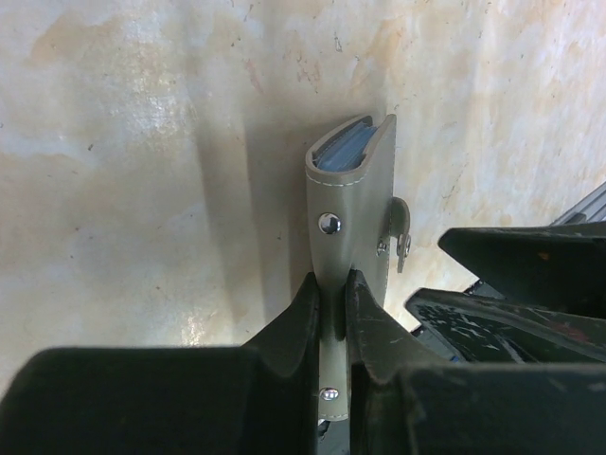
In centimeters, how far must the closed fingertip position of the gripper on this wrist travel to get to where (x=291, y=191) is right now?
3.9

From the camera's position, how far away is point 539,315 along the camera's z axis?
0.13 metres

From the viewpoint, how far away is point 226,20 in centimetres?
12.1

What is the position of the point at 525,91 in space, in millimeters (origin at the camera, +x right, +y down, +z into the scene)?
(156, -95, 272)

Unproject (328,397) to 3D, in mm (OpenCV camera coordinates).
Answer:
(10, 63, 152)

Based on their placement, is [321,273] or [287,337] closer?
[287,337]

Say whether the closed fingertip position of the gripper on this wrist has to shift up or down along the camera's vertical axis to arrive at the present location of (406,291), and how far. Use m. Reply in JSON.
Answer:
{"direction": "down", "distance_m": 0.020}

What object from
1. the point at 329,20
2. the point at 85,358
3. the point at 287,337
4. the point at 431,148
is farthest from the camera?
the point at 431,148

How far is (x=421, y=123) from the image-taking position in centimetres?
20.2

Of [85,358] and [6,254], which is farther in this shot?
[6,254]

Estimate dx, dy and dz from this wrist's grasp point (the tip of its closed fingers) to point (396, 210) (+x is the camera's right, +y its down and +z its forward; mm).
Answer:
(31, -27, 37)

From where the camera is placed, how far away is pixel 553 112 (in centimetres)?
32.1

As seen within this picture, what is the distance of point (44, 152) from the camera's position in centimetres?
10.2

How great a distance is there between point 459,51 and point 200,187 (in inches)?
6.09

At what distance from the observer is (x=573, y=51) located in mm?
308

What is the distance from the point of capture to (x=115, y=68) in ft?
0.35

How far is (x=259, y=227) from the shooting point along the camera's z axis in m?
0.15

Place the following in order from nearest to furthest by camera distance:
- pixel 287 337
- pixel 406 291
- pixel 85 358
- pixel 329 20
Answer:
pixel 85 358 → pixel 287 337 → pixel 329 20 → pixel 406 291

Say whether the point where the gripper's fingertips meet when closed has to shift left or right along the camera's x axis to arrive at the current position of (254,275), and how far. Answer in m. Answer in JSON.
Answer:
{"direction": "left", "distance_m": 0.031}

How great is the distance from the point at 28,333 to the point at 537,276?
188 millimetres

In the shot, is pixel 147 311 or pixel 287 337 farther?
pixel 147 311

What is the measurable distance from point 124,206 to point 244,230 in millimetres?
43

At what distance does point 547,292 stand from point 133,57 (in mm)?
185

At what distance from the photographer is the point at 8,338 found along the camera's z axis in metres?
0.11

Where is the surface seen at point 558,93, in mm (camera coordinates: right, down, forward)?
(209, -110, 316)

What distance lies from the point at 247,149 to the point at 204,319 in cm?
6.3
